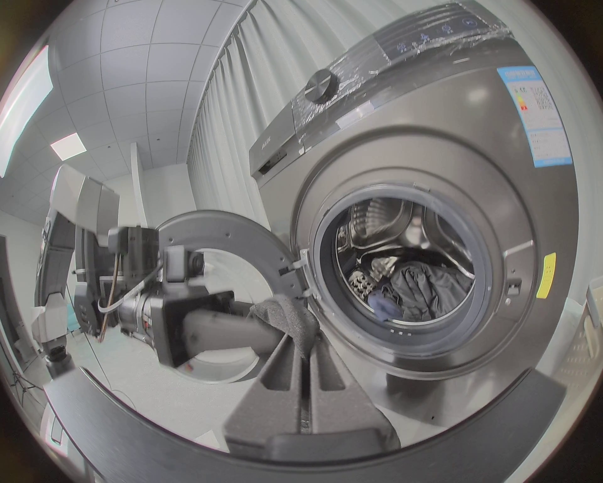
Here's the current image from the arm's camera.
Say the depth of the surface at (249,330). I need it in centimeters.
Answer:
Looks like 11.2 centimeters.
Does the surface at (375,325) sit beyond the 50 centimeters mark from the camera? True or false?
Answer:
False
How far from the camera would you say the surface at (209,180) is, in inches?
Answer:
Depth: 91.4 inches.
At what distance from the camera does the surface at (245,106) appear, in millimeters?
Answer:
Maybe 1156 millimeters.
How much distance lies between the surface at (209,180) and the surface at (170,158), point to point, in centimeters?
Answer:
Somewhere around 224.6 centimeters.
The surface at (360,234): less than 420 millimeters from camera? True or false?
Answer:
False
